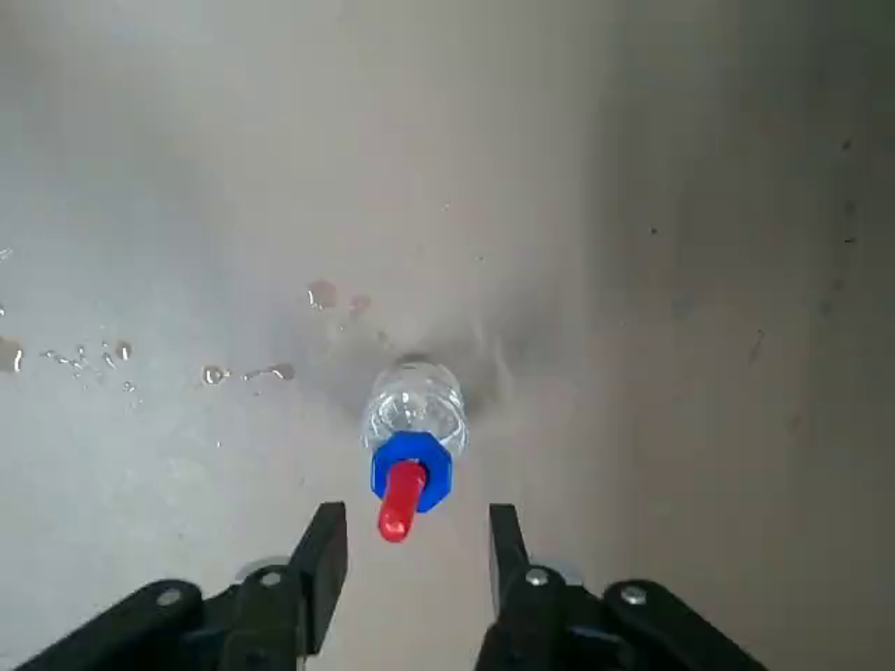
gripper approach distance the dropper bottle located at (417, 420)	10 cm
